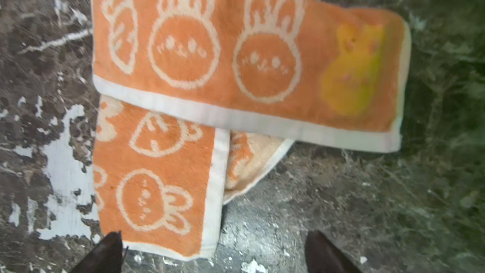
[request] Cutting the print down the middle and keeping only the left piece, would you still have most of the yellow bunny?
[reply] No
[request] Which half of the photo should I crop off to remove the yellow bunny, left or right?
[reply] Right
